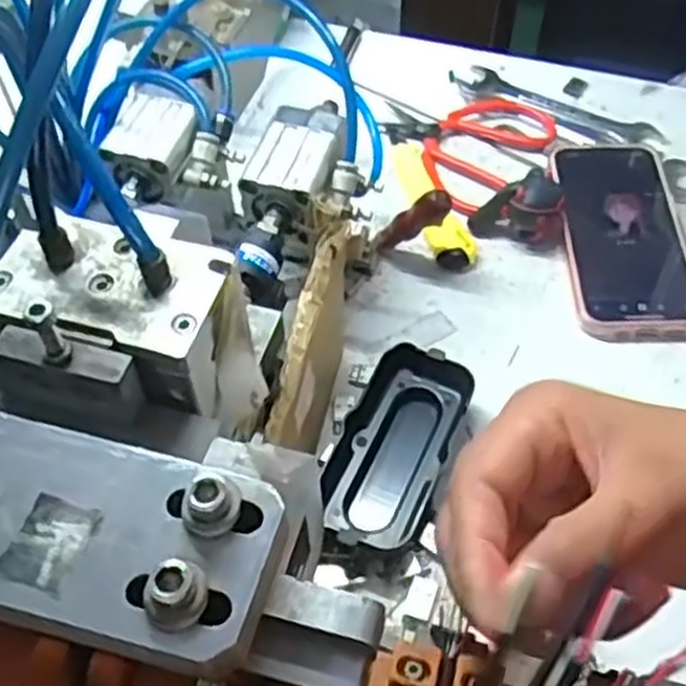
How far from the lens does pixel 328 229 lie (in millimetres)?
381

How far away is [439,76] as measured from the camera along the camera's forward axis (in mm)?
608

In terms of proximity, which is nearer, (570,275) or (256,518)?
(256,518)

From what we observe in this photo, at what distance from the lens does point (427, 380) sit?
438 mm

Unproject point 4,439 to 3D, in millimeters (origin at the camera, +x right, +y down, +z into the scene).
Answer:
(-78, 22, 198)

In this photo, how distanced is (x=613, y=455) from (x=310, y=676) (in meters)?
0.101

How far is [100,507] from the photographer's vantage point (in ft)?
0.615

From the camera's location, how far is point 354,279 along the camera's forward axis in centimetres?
49.1

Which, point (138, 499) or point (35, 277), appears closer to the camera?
point (138, 499)

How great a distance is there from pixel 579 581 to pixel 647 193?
14.78 inches

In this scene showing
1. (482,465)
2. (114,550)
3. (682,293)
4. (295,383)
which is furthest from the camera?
(682,293)

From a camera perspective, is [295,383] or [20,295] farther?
[295,383]

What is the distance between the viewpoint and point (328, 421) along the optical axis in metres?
0.435

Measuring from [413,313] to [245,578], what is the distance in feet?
1.027

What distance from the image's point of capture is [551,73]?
60.8 cm

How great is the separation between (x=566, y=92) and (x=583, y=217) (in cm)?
15.4

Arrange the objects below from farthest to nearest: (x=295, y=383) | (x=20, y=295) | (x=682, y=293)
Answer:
1. (x=682, y=293)
2. (x=295, y=383)
3. (x=20, y=295)

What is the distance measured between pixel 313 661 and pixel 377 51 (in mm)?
519

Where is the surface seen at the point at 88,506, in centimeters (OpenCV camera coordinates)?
(-5.6, 3.6, 18.8)

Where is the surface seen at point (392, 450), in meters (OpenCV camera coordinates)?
(0.028, 0.059, 0.450)

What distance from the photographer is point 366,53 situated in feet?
2.055

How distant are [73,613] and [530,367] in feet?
1.060

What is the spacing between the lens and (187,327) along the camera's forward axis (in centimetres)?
24.6
